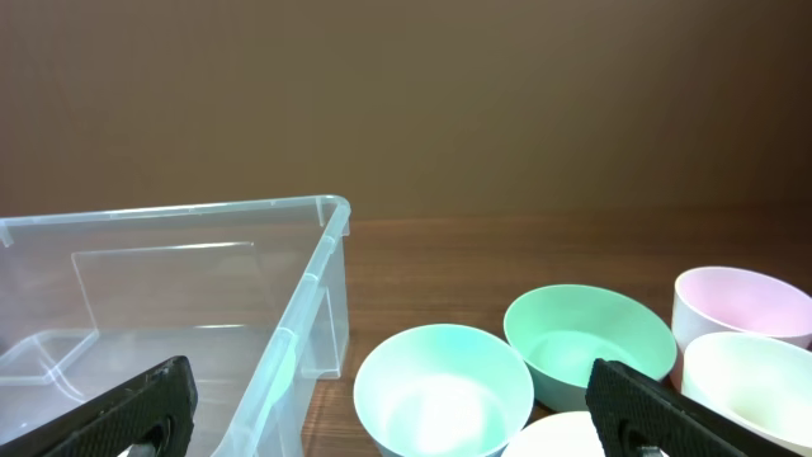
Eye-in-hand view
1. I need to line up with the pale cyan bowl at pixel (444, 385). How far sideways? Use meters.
0.032 meters right
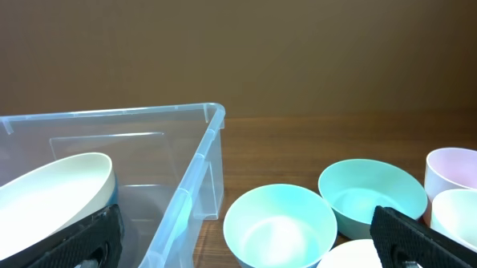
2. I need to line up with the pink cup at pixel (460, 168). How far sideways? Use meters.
0.244 meters right
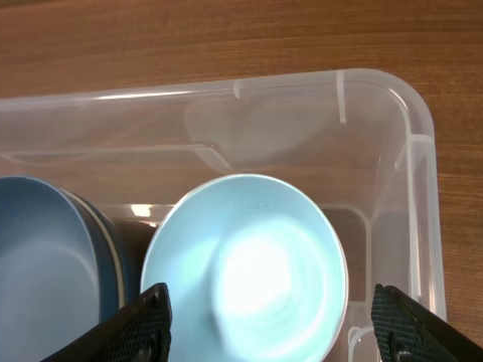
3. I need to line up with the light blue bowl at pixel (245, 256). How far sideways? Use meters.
0.026 meters left
